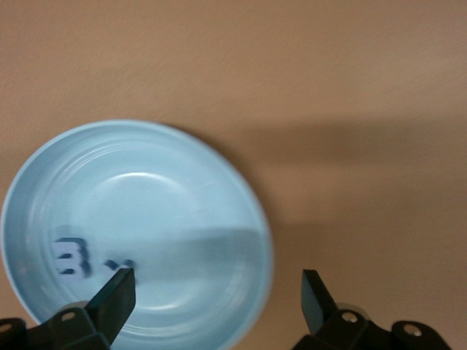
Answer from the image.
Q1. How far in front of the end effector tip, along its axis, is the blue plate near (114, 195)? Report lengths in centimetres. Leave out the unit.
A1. 5.9

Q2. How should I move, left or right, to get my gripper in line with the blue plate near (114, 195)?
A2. left

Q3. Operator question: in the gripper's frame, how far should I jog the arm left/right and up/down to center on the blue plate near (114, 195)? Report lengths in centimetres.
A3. 8.4 left, 4.4 up

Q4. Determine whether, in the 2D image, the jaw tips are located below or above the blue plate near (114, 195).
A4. below

